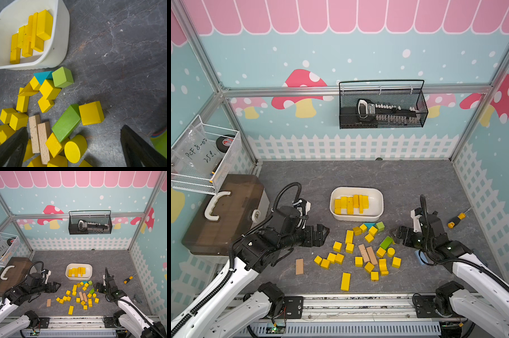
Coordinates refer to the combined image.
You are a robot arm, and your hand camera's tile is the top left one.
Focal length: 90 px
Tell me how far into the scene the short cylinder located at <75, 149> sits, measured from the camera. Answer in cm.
15.0 centimeters
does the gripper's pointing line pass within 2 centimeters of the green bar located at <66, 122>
no
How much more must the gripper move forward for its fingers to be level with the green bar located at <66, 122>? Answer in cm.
5.4 centimeters
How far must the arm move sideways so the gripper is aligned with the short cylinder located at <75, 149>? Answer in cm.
0.3 centimeters right
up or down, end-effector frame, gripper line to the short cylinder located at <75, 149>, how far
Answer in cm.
7.1 centimeters down
